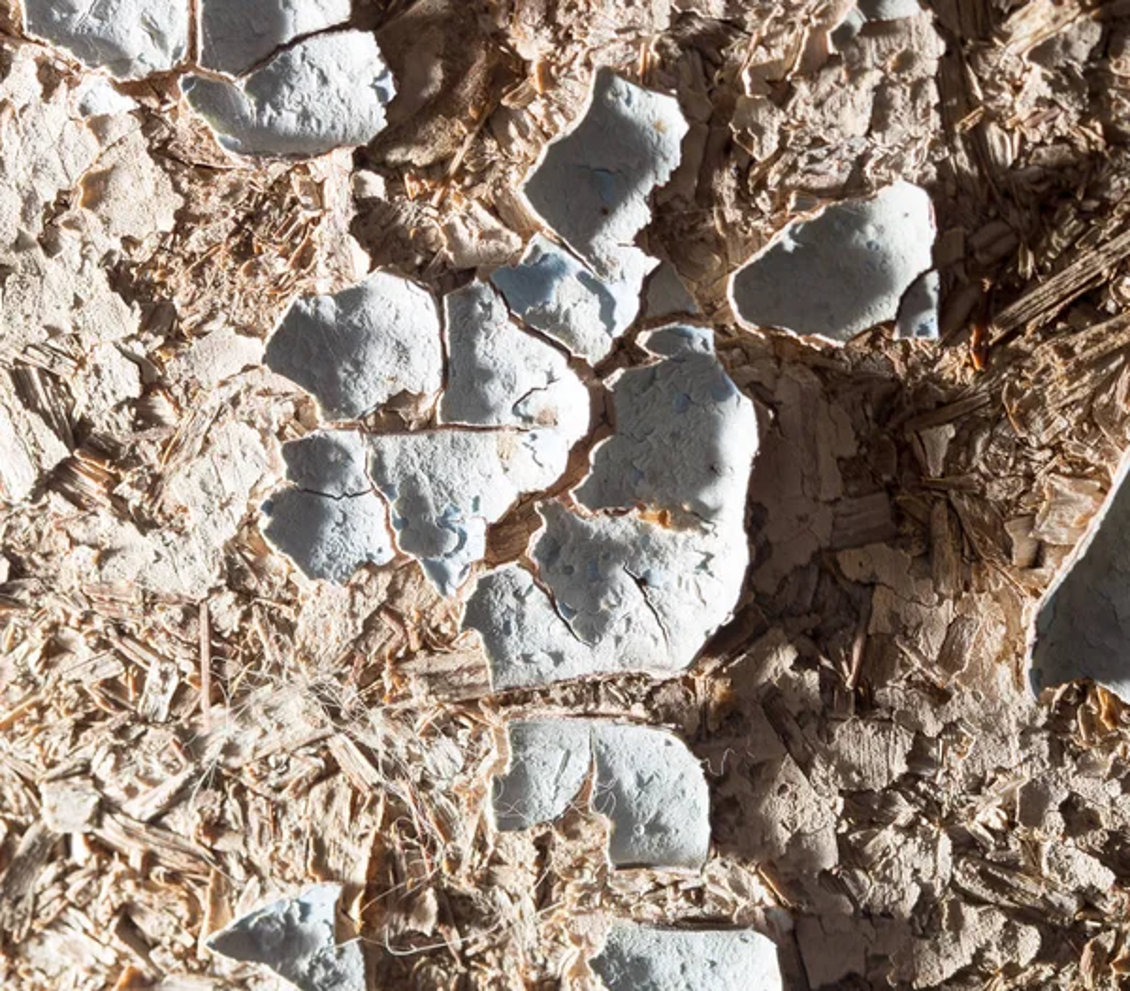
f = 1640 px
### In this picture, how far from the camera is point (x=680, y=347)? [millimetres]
I'd estimate 134 mm.

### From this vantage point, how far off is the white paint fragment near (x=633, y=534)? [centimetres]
The camera is 13.6 cm from the white paint fragment near (x=633, y=534).

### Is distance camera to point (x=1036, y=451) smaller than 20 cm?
Yes.

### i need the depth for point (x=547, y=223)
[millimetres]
About 135 mm.

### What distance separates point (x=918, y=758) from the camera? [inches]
About 5.4 in from the camera.

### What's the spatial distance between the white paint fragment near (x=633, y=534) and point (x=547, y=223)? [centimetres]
Close to 2.7 cm.

